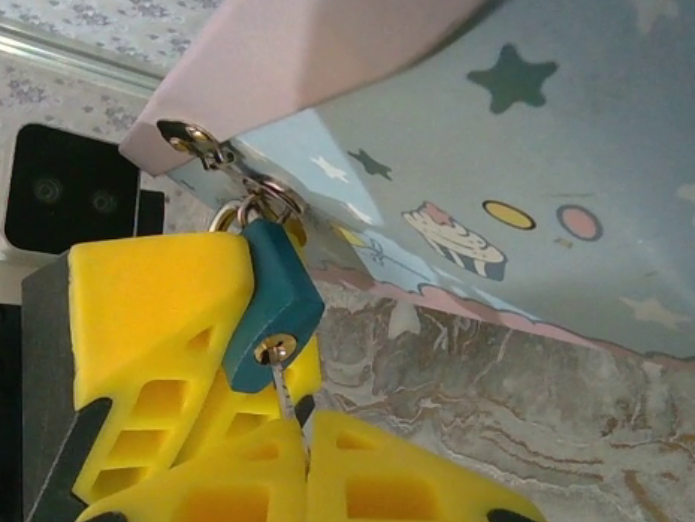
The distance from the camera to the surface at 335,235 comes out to 13 centimetres.
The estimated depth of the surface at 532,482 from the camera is 16 centimetres.
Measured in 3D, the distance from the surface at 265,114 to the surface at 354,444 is 5 centimetres.
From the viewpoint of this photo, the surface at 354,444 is 8 centimetres away.
